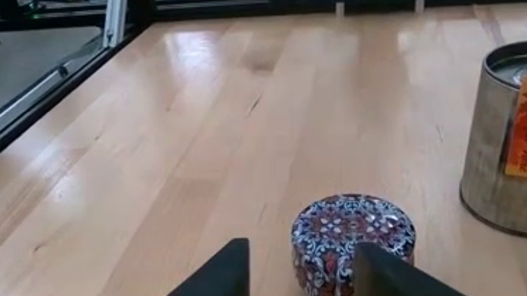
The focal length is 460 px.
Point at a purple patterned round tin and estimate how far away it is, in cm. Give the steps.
Pixel: (348, 220)
Edges: (302, 286), (393, 204)
Size in the image = sqrt((393 - 302)**2 + (286 - 204)**2) = 122 px
Physical size ~ 6.4 cm
Depth = focal length * physical size / size in the image = 460 * 6.4 / 122 = 24.1 cm
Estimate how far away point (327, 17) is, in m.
0.649
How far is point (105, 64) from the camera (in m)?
0.593
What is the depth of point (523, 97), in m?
0.229
